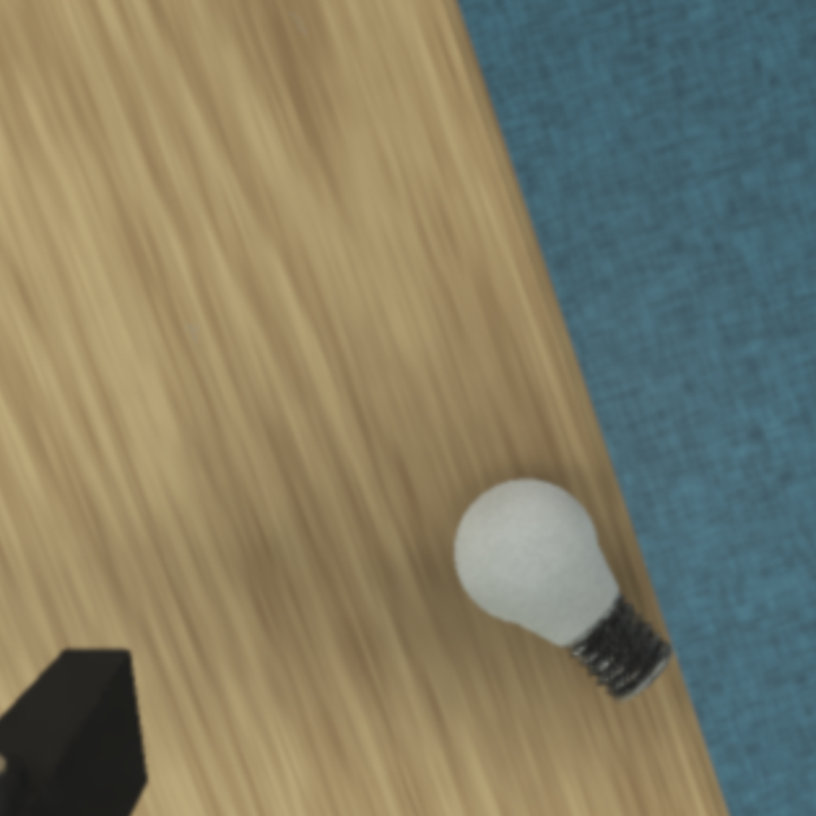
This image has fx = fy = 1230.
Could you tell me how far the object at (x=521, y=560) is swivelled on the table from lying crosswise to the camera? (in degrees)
46°
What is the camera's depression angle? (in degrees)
83°
